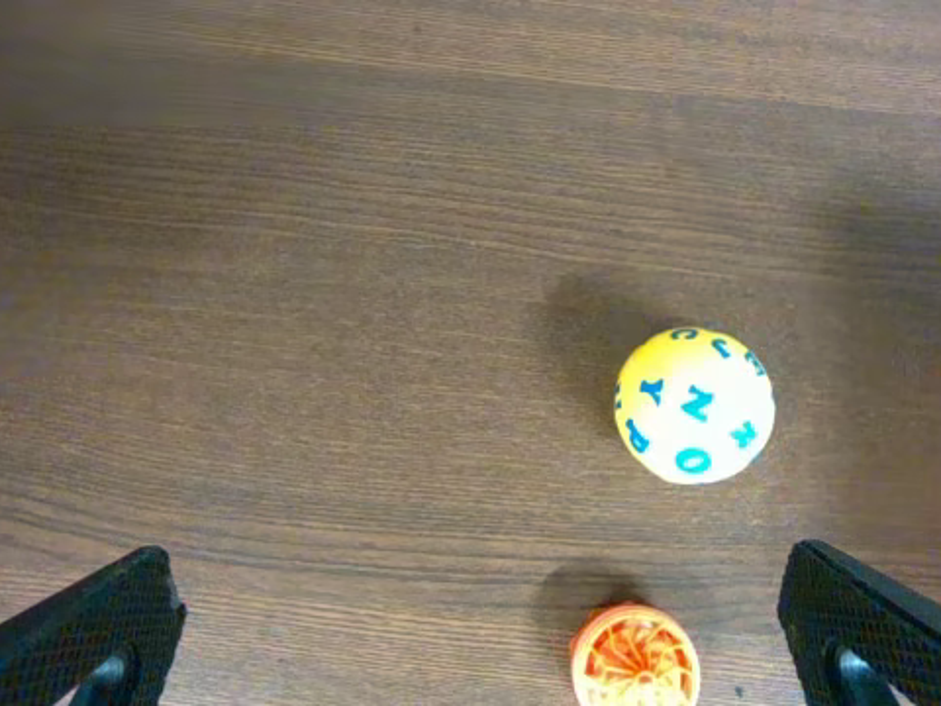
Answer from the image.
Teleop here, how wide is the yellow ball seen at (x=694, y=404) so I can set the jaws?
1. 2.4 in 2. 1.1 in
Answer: 1
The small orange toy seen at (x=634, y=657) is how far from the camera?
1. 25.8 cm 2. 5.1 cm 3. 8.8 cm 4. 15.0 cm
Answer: 1
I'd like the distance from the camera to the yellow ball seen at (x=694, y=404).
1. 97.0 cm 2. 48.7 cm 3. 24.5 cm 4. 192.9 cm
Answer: 3
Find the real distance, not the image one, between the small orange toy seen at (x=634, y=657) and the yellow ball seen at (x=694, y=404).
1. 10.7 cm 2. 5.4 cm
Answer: 1
